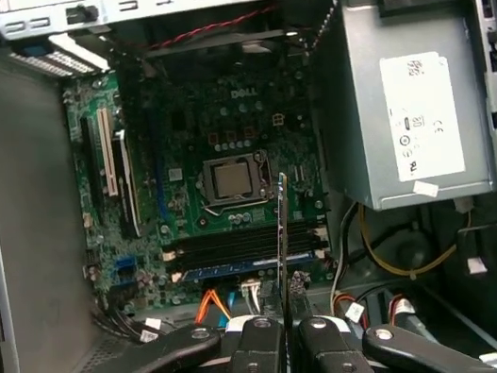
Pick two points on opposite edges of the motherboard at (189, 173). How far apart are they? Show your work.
Actual span ≈ 24.4 cm
Opposite edges: (78, 187), (319, 158)
Span in pixels = √((319 - 78)² + (187 - 158)²) = 243 px
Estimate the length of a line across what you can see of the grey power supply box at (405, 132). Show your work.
Actual span ≈ 11.8 cm
Opposite edges: (391, 19), (415, 204)
Span in pixels = √((415 - 391)² + (204 - 19)²) = 187 px
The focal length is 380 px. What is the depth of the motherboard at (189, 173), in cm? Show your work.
Depth = focal length · actual span / span in pixels = 380 · 24.4 / 243 = 38.2 cm
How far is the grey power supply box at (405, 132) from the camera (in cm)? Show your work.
Depth = focal length · actual span / span in pixels = 380 · 11.8 / 187 = 24.0 cm
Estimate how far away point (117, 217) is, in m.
0.38
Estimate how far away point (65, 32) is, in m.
0.23
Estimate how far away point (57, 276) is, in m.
0.32
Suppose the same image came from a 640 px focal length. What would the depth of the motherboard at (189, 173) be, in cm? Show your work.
Depth = focal length · actual span / span in pixels = 640 · 24.4 / 243 = 64.3 cm
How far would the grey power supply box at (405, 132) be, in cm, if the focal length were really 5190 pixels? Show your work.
Depth = focal length · actual span / span in pixels = 5190 · 11.8 / 187 = 327.5 cm
